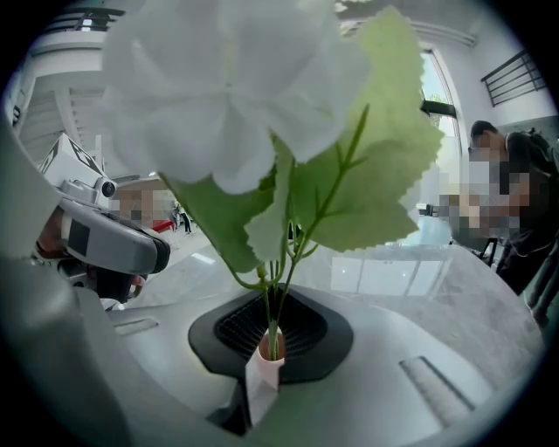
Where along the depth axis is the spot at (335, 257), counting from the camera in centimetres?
40.4 centimeters

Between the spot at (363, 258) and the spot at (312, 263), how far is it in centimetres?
16.9 centimeters

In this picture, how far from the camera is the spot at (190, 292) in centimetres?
31.0 centimeters

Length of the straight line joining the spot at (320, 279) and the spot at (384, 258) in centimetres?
22.7 centimeters

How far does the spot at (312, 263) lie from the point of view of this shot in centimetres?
39.9 centimeters

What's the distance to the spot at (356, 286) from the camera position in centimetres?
27.5 centimeters

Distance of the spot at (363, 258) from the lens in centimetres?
37.0 centimeters

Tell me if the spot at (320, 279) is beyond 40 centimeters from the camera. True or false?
False

